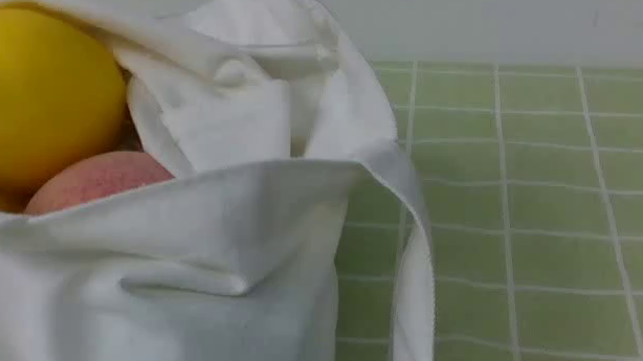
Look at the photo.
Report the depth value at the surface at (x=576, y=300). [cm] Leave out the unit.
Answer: 39.7
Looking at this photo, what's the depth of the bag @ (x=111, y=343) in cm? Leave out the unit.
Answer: 24.4
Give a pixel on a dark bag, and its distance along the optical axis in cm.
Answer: not in this picture
